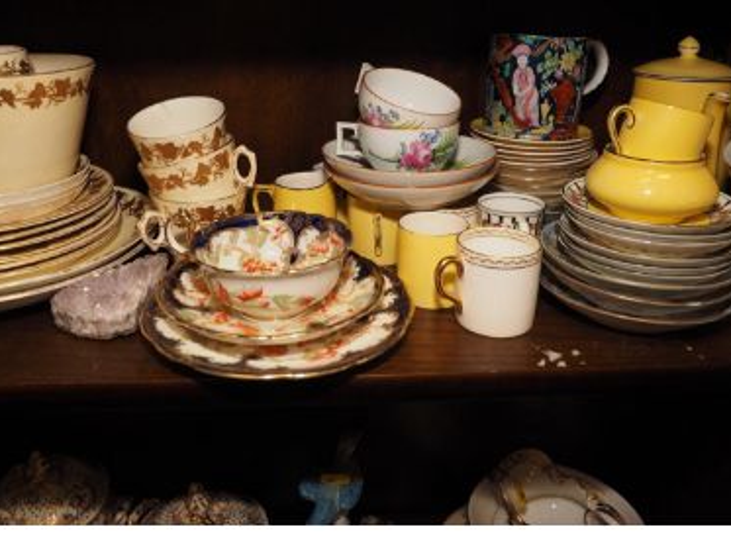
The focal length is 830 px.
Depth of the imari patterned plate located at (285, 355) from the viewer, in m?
0.52 m.
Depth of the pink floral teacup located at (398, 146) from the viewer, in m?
0.61 m.
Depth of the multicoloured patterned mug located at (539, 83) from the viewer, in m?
0.65 m.
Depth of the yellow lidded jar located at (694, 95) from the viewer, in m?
0.62 m.
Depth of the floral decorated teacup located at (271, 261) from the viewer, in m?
0.60 m.
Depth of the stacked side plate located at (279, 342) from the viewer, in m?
0.52 m.
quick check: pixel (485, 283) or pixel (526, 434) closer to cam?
Pixel (485, 283).
